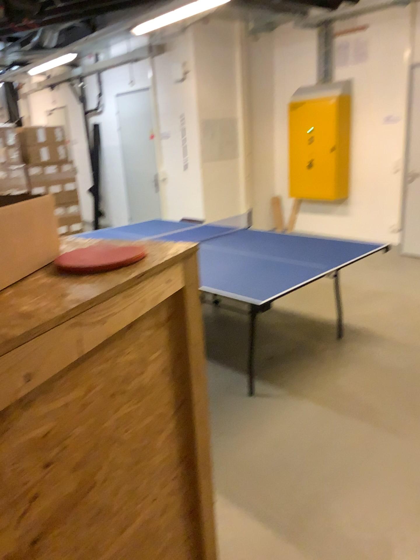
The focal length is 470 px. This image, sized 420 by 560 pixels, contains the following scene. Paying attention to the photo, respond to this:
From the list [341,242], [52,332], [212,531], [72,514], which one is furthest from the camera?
[341,242]

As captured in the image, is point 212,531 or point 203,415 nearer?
point 203,415

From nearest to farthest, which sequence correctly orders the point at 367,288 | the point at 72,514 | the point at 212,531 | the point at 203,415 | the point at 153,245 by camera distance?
the point at 72,514
the point at 153,245
the point at 203,415
the point at 212,531
the point at 367,288

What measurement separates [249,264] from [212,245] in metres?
0.52

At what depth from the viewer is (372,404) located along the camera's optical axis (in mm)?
2748

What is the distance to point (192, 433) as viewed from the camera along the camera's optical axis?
1002mm

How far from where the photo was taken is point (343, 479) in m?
2.20

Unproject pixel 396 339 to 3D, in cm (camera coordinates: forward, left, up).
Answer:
(350, -140, -49)

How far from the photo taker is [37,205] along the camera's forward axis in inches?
29.7

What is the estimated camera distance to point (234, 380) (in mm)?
3115

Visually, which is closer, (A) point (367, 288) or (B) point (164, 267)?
(B) point (164, 267)

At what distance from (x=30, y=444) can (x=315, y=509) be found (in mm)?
1786

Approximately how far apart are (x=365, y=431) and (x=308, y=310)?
5.71 ft

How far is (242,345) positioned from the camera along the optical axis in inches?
143

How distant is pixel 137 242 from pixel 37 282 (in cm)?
20

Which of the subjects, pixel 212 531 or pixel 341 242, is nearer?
pixel 212 531

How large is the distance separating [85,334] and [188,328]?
0.31 m

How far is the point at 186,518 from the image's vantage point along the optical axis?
101 cm

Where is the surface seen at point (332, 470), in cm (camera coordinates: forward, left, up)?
(226, -60, -95)

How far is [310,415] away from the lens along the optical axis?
106 inches

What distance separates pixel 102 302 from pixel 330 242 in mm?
3076

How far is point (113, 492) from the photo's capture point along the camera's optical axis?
764 mm

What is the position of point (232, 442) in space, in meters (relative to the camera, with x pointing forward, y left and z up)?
(2.50, -0.12, -0.90)
